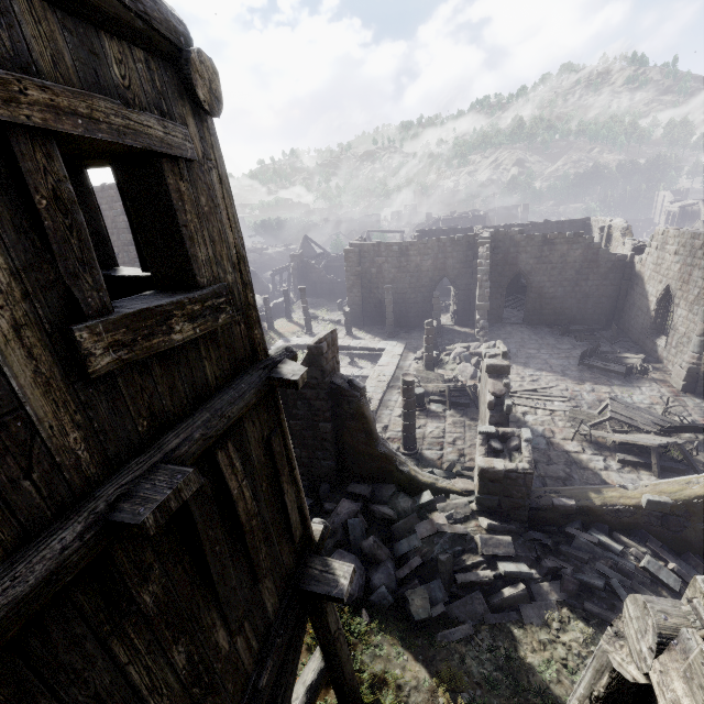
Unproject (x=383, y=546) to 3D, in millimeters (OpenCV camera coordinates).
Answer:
(816, 5055, 9164)

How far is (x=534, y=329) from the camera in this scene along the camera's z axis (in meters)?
25.8

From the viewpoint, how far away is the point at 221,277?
3.03 m

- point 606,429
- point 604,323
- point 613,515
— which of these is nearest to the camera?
point 613,515

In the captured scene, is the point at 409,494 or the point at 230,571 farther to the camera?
the point at 409,494

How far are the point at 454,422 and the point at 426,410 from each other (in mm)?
1577

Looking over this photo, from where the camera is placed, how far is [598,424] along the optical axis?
46.5 feet

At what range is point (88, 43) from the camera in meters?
1.98

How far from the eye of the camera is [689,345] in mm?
17125

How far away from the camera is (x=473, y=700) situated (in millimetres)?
6559

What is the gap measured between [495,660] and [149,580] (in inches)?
318

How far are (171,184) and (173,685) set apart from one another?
3488mm

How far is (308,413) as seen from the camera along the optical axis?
35.0ft

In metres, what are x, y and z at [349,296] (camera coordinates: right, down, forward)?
(-0.23, -4.70, 29.81)

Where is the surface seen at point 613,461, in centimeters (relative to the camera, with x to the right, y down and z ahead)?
(940, 394, 1267)

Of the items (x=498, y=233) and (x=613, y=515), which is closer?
(x=613, y=515)

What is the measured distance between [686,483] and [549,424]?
5.96 metres

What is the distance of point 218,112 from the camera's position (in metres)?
2.92

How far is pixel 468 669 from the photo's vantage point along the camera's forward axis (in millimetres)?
7047

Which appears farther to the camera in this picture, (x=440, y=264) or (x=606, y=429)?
(x=440, y=264)

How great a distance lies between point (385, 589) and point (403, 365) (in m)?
14.5

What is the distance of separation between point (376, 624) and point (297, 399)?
5816 mm

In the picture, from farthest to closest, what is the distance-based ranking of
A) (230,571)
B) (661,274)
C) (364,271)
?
(364,271)
(661,274)
(230,571)
